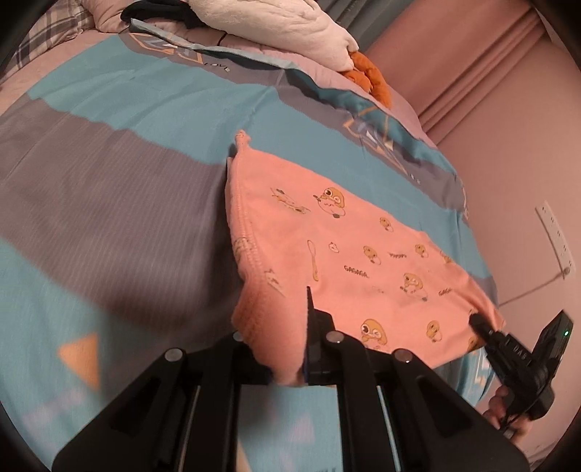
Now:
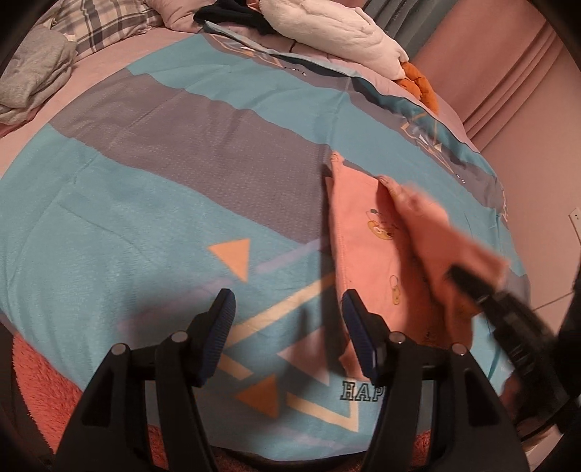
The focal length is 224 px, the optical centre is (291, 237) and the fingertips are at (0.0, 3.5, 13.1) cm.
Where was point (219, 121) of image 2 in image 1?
[89, 153]
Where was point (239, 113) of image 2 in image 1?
[115, 136]
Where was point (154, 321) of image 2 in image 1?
out of view
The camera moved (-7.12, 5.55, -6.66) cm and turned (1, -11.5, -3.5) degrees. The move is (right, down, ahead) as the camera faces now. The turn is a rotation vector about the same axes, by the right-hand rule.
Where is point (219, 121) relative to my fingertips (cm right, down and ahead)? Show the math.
In image 1: (89, 153)
Lens distortion: too large to triangulate
Estimated depth ≈ 24.0 cm
Right of the camera ≈ -8.9 cm
Down from the camera ≈ -14.4 cm
Offset = (right, down, depth) - fingertips = (-8.9, -14.4, 24.0) - (0.0, 3.5, 13.1) = (-8.9, -17.9, 10.9) cm
Between the fingers? no
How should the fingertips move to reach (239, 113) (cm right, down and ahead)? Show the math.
In image 1: (115, 136)
Lens distortion: too large to triangulate
Estimated depth ≈ 26.1 cm
Right of the camera ≈ -7.0 cm
Down from the camera ≈ -16.7 cm
Offset = (right, down, depth) - fingertips = (-7.0, -16.7, 26.1) - (0.0, 3.5, 13.1) = (-7.0, -20.2, 13.0) cm
Between the fingers? no
